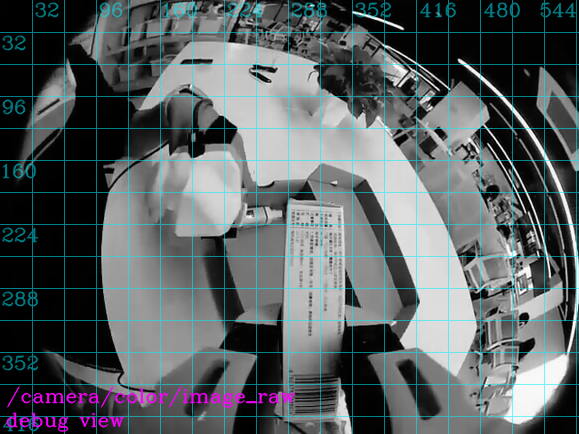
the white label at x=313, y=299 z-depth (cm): 8.3
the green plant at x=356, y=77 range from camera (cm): 46.2
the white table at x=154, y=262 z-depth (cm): 23.2
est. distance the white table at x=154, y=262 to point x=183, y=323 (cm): 10.7
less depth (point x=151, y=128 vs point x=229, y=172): point x=229, y=172
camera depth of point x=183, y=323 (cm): 21.4
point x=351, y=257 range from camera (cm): 29.9
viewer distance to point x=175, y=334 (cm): 19.9
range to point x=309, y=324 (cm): 7.9
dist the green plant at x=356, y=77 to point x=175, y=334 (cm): 76.4
